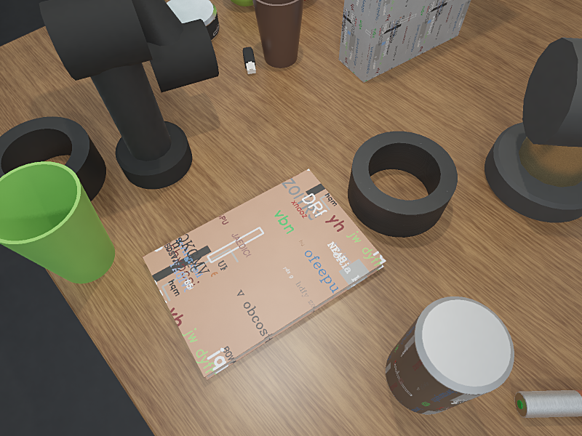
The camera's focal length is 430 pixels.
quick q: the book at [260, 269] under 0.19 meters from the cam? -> no
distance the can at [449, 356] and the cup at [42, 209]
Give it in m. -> 0.386 meters
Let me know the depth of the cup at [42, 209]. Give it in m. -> 0.416 meters
